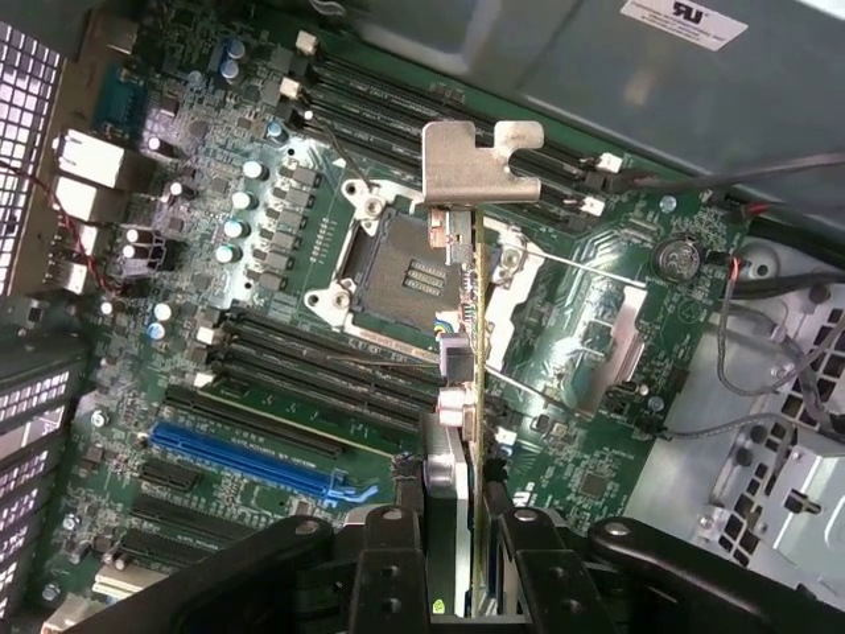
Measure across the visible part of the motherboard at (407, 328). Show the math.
True span ≈ 30.2 cm
Endpoints: (80, 297), (691, 356)
Apparent span = √((691 - 80)² + (356 - 297)²) = 614 px
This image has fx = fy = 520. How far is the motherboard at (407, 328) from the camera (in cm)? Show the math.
Distance = focal length · true span / apparent span = 520 · 30.2 / 614 = 25.6 cm
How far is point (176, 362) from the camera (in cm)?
25.5
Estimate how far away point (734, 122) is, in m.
0.185
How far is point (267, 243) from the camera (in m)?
0.248
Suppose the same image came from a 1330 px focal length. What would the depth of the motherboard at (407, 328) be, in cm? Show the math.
Distance = focal length · true span / apparent span = 1330 · 30.2 / 614 = 65.4 cm
